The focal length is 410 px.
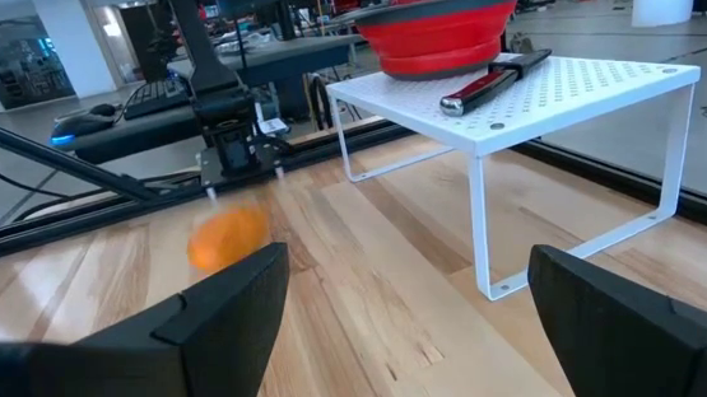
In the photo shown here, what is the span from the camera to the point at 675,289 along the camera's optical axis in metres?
0.291

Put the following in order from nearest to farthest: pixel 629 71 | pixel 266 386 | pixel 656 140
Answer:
pixel 266 386
pixel 629 71
pixel 656 140

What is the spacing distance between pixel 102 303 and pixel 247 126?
314 mm

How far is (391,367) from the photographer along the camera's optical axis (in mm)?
285

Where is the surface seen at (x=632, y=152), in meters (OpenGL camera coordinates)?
(1.645, 0.274, -2.350)

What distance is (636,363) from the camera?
6.8cm

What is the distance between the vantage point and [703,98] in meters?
2.875

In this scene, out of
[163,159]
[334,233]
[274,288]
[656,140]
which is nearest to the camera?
[274,288]

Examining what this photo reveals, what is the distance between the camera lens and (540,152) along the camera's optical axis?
1.753 ft

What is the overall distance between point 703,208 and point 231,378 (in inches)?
16.76

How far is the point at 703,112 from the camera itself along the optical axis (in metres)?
2.698

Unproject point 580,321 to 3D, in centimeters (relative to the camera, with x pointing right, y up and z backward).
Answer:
(4.6, -2.5, -8.3)

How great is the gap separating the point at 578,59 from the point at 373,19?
21.1cm

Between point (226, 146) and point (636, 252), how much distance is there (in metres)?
0.539

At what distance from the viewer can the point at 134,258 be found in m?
0.506

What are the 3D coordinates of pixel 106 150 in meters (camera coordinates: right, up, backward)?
(-0.530, 0.103, -0.904)

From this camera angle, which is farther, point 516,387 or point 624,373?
point 516,387

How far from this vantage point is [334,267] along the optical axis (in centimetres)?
40.6

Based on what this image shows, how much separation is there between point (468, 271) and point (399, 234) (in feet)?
0.315

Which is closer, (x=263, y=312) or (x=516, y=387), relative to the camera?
(x=263, y=312)

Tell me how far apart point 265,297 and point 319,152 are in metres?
0.603

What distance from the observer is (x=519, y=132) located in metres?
0.267

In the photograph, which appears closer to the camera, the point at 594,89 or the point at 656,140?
the point at 594,89
